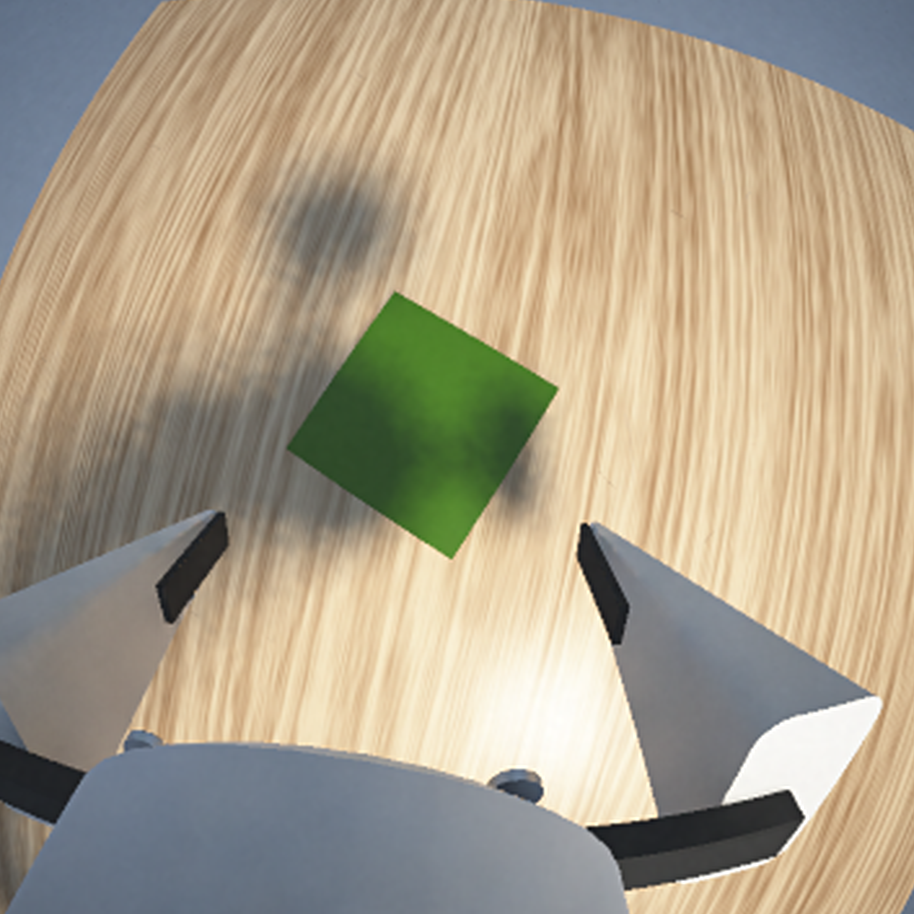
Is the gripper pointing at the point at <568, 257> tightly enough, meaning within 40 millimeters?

no

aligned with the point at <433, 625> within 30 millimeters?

no

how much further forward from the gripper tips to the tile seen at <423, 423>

75 millimeters

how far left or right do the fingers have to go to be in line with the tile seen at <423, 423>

3 millimeters right

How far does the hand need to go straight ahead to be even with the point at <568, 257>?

112 millimeters

